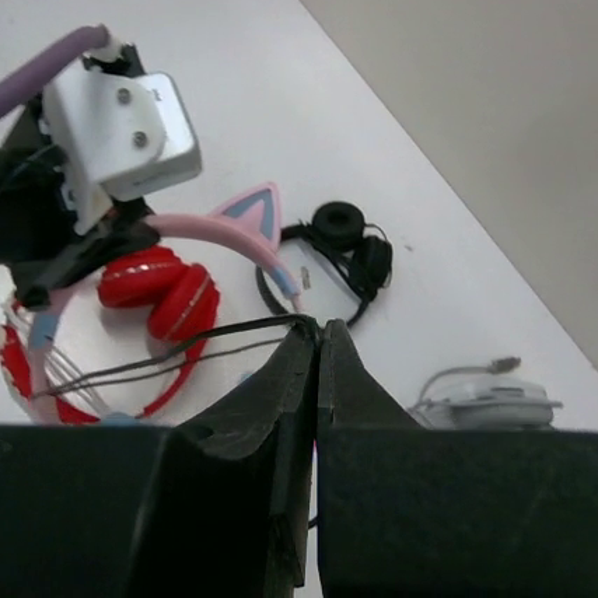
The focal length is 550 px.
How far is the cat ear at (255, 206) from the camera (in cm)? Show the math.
Physical span ~ 3.6 cm
Opposite edges: (245, 228), (268, 182)
Span in pixels = sqrt((268 - 245)**2 + (228 - 182)**2) = 51 px
Distance from the camera = focal length * physical span / span in pixels = 550 * 3.6 / 51 = 38.8 cm
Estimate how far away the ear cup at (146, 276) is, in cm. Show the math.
Physical span ~ 8.6 cm
Opposite edges: (99, 292), (185, 265)
Span in pixels = sqrt((185 - 99)**2 + (292 - 265)**2) = 90 px
Distance from the camera = focal length * physical span / span in pixels = 550 * 8.6 / 90 = 52.6 cm
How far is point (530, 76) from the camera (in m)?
0.688
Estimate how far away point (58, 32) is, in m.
0.732
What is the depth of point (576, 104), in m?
0.657
